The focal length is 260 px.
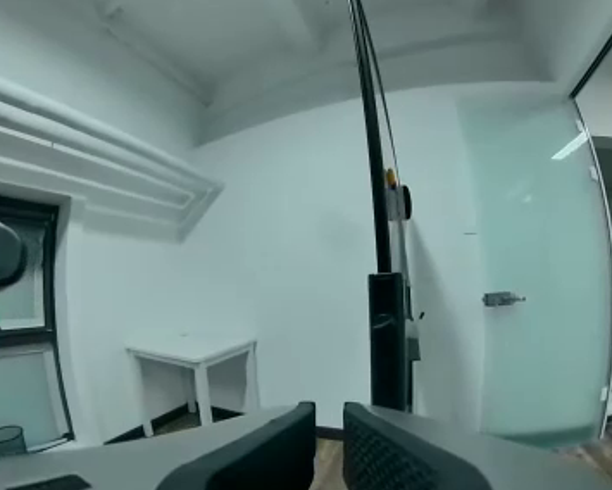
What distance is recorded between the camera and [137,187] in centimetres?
198.4

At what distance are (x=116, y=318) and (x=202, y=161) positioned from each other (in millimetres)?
1577

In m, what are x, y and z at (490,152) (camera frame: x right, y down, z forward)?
(1.178, -0.629, 1.441)

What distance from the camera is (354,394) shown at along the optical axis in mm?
1590

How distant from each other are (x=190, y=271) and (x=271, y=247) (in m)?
0.88

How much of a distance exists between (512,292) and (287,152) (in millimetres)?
1869

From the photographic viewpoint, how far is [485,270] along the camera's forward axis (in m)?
1.38

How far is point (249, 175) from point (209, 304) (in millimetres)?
1144

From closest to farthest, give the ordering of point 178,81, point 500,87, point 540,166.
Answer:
point 540,166 → point 500,87 → point 178,81

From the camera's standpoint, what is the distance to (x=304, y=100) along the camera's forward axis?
2.14 meters

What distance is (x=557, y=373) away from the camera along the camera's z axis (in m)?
1.07

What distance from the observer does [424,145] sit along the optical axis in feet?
5.34

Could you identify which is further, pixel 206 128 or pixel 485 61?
pixel 206 128

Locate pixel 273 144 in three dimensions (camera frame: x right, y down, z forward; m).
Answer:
(-0.272, -0.832, 2.106)

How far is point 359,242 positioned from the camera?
1711 millimetres

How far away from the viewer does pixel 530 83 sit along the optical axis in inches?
53.85

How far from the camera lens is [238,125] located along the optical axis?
238.2 centimetres

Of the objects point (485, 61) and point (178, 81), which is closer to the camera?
point (485, 61)

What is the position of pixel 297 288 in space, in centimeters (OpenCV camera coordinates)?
(-6.3, 31.4, 184.3)

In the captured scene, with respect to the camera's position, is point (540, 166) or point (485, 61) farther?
point (485, 61)

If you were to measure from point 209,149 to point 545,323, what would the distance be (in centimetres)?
299.4

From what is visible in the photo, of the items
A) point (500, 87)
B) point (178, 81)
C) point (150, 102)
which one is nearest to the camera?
point (500, 87)

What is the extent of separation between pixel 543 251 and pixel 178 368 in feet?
9.73
